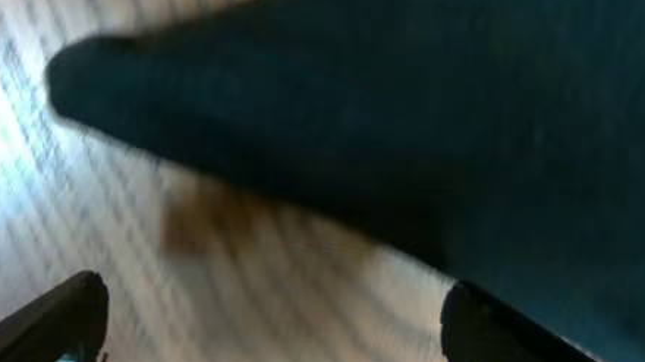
Prompt: Can you tell how far the black fabric located at (x=477, y=93) is from the camera? Answer in centimeters. No need to be exact. Leave out the unit.
Response: 11

Prompt: how far is the black fabric located at (x=477, y=93) off the gripper centerline, left or right? Answer in centimeters. No need to be exact. Leave out the unit. Count right as positive.
Response: 5

Prompt: in gripper-cam coordinates, is the black fabric located at (x=477, y=93) an up move or a down move?
Response: up

